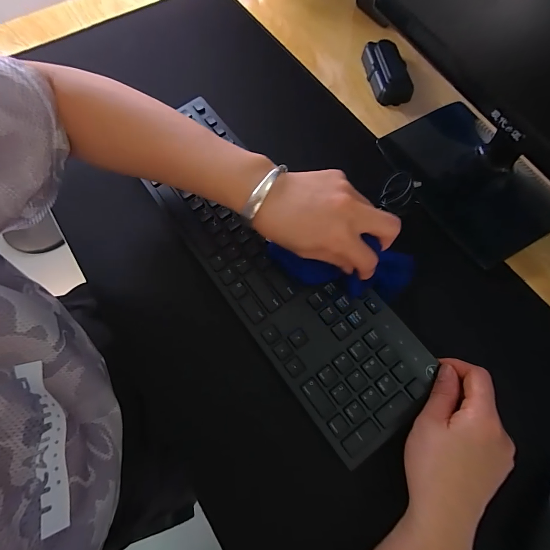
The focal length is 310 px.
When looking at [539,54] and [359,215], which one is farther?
[539,54]

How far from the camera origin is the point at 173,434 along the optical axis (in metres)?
0.359

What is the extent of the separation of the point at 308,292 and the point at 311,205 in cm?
9.9

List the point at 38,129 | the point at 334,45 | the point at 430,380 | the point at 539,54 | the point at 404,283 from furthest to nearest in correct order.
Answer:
the point at 539,54 > the point at 334,45 > the point at 404,283 > the point at 430,380 > the point at 38,129

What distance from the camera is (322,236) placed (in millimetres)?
246

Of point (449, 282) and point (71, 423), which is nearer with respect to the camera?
point (71, 423)

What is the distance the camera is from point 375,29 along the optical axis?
0.498m

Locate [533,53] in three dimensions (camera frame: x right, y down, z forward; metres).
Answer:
(1.274, -1.093, 1.521)

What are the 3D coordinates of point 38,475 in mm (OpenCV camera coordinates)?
(-168, 142, 219)

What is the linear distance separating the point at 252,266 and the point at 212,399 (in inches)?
6.38

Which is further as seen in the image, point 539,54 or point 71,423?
point 539,54

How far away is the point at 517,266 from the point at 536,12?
1.811m

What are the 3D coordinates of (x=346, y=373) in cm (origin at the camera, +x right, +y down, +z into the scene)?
(6.7, 9.3, 28.9)

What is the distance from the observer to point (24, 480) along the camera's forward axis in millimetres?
212

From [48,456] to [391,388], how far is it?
0.924 feet

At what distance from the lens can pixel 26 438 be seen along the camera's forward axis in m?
0.215

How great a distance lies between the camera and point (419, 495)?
0.741 ft

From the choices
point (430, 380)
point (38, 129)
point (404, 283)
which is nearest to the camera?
point (38, 129)

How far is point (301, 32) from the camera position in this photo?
0.493 meters

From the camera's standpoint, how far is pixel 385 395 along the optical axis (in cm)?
28.1

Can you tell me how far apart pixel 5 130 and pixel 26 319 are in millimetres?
140

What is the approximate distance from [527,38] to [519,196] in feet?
5.951

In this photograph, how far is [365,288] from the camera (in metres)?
0.309
